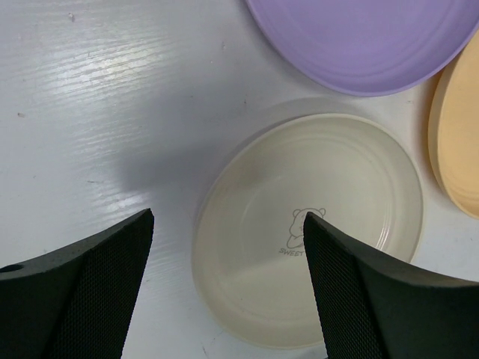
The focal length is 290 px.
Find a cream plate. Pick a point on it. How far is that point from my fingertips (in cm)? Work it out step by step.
Where the fingertips would meet: pixel (226, 216), depth ≈ 14.9 cm
Cream plate: pixel (333, 166), depth ≈ 23.1 cm
Ahead = object depth - fingertip depth = 23.1 - 14.9 = 8.2 cm
Right of the fingertips ≈ 8.1 cm
Down from the fingertips ≈ -2.9 cm
Distance = sqrt(ahead^2 + right^2 + down^2) = sqrt(8.2^2 + 8.1^2 + (-2.9)^2) = 11.9 cm
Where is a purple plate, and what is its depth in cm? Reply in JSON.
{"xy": [361, 48], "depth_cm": 20.7}
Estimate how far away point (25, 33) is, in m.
0.16
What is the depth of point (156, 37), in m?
0.18
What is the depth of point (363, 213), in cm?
25.3
